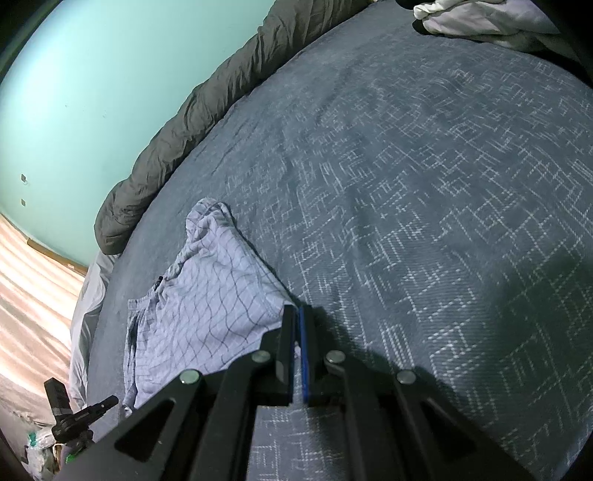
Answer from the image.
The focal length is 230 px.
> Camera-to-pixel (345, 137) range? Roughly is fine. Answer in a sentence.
In this image, the depth of pixel (345, 137) is roughly 7 inches.
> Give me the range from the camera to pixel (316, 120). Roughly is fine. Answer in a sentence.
Relative to the camera, pixel (316, 120) sits at a depth of 8 inches.
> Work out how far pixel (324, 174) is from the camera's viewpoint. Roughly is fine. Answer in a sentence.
The distance between the lens and pixel (324, 174) is 6 inches.
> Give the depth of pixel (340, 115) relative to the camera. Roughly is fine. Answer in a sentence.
Seen from the camera, pixel (340, 115) lies at a depth of 7 inches.
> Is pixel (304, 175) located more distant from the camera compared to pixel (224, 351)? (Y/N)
Y
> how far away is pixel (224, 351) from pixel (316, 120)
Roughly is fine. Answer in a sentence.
A straight line from pixel (316, 120) to pixel (224, 351) would be 9 inches long.
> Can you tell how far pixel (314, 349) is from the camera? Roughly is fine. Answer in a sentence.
The camera is separated from pixel (314, 349) by 3 inches.
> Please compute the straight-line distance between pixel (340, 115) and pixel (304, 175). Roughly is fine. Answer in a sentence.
The real-world distance between pixel (340, 115) and pixel (304, 175) is approximately 3 inches.
